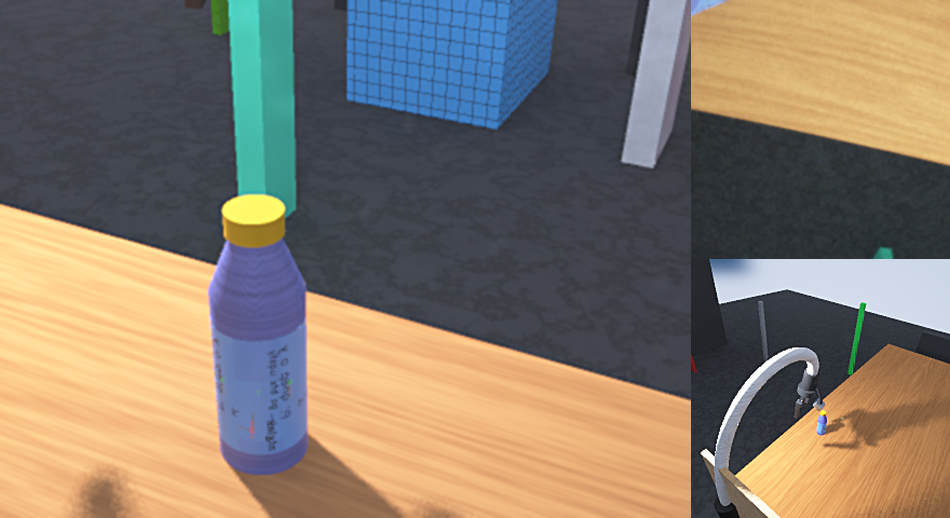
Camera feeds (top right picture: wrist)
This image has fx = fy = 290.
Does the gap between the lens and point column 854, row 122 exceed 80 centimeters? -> Nope
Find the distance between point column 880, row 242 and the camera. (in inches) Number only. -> 62.6
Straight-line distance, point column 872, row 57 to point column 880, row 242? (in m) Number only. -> 1.524
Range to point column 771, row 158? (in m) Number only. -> 1.274
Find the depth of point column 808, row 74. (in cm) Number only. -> 30.3
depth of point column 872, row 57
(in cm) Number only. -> 29.1
